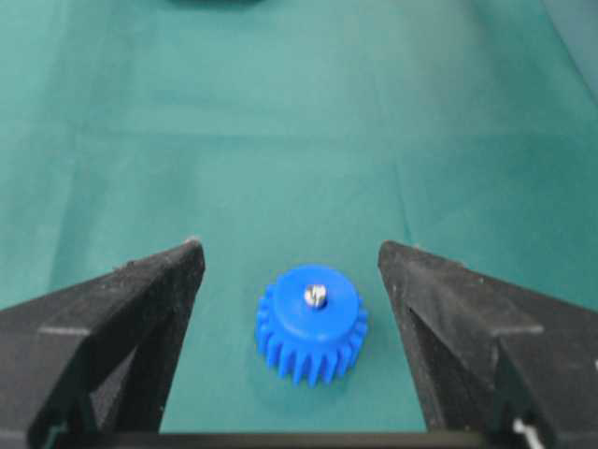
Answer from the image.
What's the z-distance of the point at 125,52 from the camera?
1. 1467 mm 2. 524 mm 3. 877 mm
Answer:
2
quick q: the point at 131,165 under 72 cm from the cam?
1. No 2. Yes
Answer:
2
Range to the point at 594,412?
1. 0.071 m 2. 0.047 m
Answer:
1
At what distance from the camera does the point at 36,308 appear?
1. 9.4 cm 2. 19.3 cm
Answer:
1
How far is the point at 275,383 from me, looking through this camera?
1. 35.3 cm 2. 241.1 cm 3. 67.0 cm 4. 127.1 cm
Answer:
1
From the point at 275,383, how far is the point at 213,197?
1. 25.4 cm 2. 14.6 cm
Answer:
2
